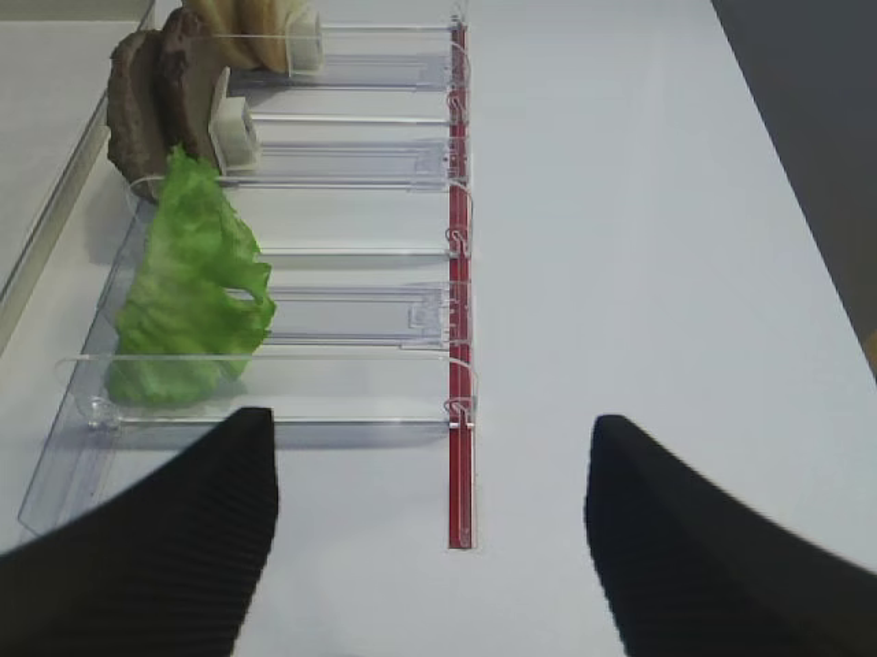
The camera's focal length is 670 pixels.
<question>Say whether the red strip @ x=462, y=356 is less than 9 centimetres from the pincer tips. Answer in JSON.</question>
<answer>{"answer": false}</answer>
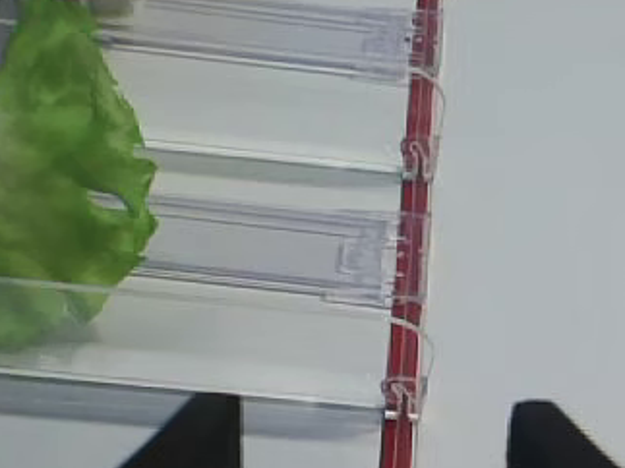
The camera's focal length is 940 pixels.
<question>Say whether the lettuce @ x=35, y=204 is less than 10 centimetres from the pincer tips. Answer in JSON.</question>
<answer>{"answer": false}</answer>
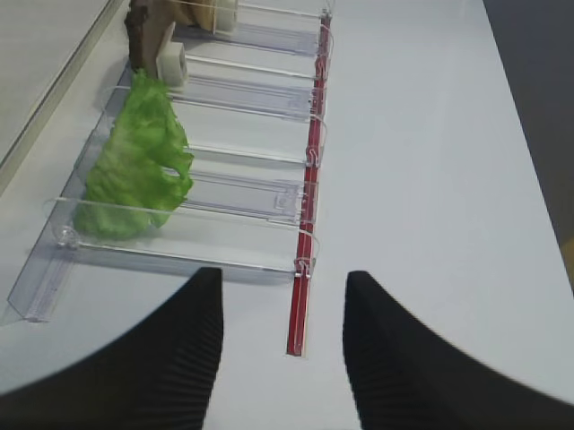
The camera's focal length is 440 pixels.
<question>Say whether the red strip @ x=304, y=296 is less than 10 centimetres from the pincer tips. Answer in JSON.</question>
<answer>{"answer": false}</answer>
